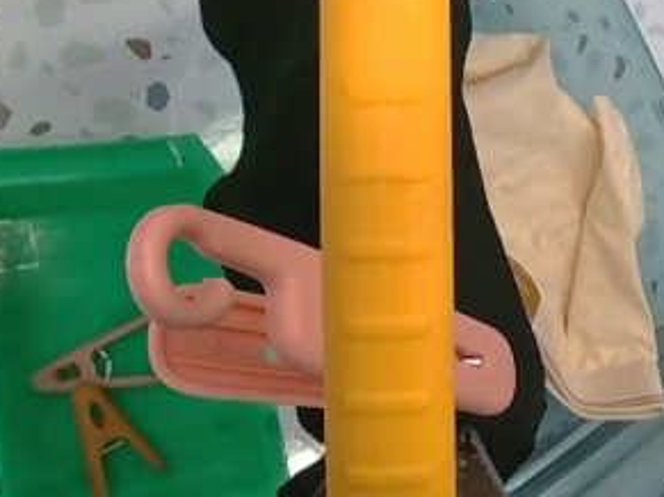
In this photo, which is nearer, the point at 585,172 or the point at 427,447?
the point at 427,447

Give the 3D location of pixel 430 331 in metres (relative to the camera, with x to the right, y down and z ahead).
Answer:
(0.008, 0.007, 0.075)

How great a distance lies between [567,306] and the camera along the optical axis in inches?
20.91

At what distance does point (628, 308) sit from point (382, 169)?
1.588 feet

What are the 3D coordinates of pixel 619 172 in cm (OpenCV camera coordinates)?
(17.2, -4.6, 51.9)

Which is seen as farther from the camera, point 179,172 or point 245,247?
point 179,172

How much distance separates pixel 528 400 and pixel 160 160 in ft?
1.042

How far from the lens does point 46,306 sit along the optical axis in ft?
1.475

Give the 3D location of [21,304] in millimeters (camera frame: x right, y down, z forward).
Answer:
(-145, 27, 446)

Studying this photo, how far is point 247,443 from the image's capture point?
1.360 feet

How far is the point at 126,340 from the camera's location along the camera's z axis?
454 mm

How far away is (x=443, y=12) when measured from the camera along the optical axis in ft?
0.257

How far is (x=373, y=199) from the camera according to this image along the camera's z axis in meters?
0.076

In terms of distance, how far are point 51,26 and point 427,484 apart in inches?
17.62

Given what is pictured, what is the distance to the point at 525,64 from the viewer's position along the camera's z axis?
1.688 feet

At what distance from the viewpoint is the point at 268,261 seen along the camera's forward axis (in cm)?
12.2

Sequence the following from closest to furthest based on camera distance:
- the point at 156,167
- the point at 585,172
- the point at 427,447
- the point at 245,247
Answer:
the point at 427,447 < the point at 245,247 < the point at 156,167 < the point at 585,172

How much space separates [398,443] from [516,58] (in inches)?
18.70

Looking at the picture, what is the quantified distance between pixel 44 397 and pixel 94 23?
19.2cm

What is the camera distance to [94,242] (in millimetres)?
462

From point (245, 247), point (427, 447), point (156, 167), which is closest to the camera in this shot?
point (427, 447)

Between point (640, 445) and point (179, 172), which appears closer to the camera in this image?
point (179, 172)

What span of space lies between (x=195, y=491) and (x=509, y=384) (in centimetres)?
29.7
